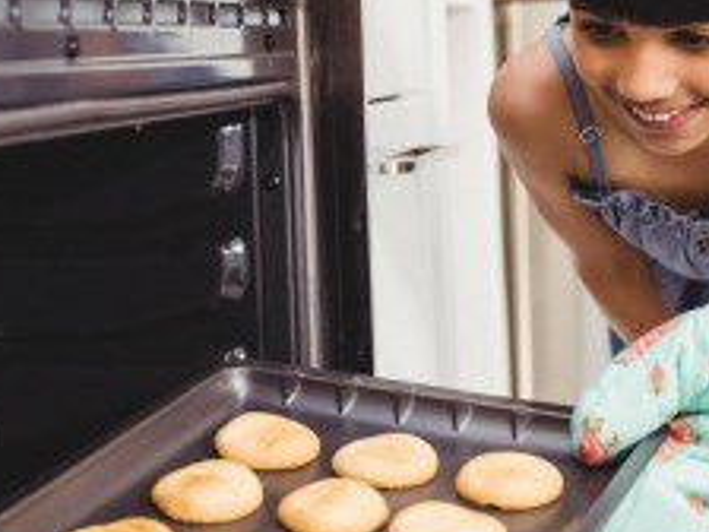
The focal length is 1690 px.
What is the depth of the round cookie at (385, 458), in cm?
93.3
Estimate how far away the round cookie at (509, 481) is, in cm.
91.1
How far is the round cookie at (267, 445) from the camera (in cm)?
93.0
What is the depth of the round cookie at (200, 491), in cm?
87.1
